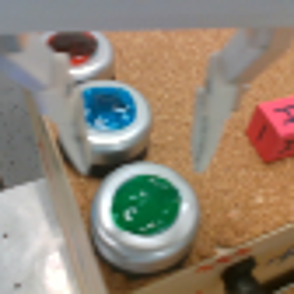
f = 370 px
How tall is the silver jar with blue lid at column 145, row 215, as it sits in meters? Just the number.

0.042

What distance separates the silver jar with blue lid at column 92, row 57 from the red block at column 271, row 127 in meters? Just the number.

0.148

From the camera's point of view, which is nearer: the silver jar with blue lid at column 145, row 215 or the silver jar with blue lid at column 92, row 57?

silver jar with blue lid at column 145, row 215

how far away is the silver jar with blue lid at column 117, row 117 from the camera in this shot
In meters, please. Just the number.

0.259

